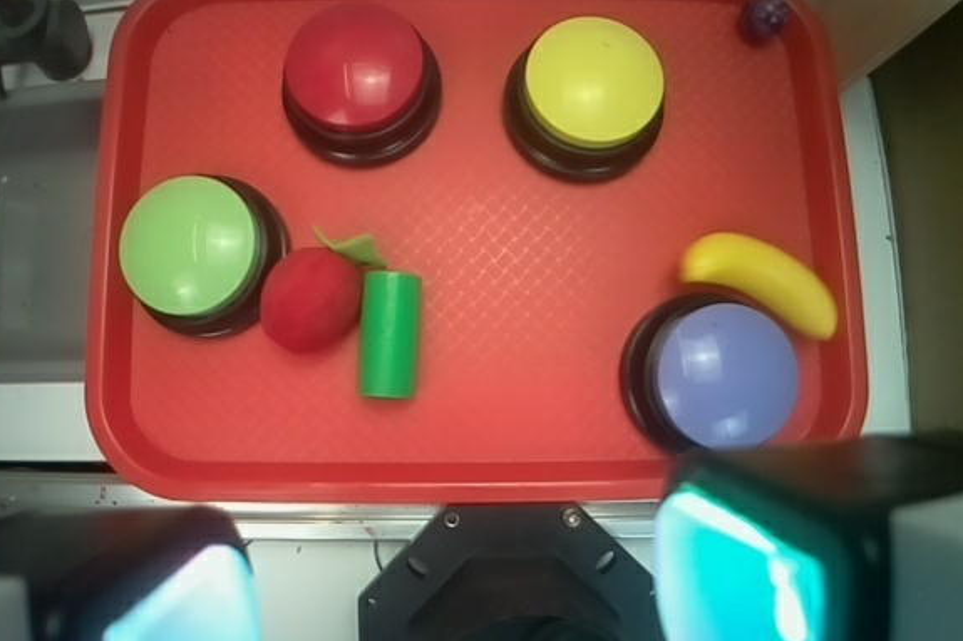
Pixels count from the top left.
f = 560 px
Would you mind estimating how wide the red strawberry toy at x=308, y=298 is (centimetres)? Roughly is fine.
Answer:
5 centimetres
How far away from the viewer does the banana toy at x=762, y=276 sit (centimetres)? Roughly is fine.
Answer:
28 centimetres
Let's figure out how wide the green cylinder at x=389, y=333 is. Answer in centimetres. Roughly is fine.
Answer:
3 centimetres
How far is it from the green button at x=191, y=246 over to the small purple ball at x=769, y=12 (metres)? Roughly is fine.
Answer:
0.34 metres
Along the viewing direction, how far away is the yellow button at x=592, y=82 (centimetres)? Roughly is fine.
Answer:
27 centimetres
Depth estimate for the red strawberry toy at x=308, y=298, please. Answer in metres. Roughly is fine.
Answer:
0.25 metres
